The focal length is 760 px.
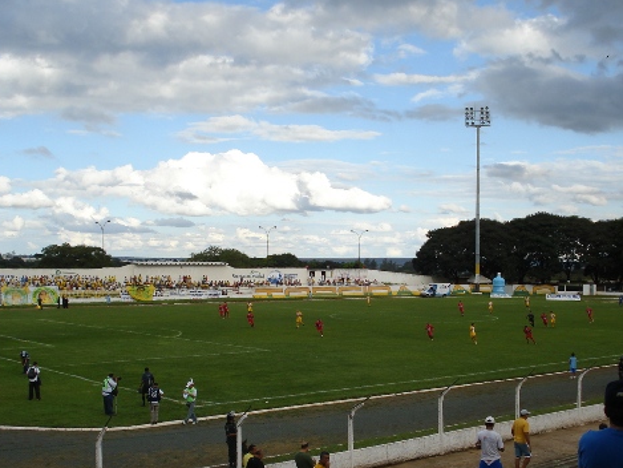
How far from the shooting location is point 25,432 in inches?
826

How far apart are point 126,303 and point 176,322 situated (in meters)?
22.8

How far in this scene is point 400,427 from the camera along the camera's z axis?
20.5m

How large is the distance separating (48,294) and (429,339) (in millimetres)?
41449

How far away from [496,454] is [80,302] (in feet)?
213

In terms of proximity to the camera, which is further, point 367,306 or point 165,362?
point 367,306

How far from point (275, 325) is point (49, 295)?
28.7 meters

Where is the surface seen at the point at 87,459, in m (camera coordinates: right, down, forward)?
(-5.31, 5.34, 18.06)

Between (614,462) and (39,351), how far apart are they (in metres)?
36.7

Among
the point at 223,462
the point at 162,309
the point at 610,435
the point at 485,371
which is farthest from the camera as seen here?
the point at 162,309

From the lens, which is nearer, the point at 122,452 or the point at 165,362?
the point at 122,452

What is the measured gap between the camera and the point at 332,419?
2203cm

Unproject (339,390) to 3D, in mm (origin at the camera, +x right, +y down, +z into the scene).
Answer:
(987, 5523, 26752)

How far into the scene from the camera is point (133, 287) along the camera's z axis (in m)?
77.4

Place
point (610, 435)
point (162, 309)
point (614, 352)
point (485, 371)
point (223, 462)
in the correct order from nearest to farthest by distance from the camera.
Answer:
point (610, 435)
point (223, 462)
point (485, 371)
point (614, 352)
point (162, 309)

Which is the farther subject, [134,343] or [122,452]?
[134,343]

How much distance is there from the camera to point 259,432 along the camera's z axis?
20.4m

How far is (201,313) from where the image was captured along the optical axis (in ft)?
205

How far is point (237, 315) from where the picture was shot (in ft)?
195

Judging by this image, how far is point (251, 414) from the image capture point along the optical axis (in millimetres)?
22981

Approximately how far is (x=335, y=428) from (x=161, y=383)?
10.2 meters

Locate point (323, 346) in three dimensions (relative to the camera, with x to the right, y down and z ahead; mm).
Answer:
(625, 5862, 39547)

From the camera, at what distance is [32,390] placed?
2578 cm
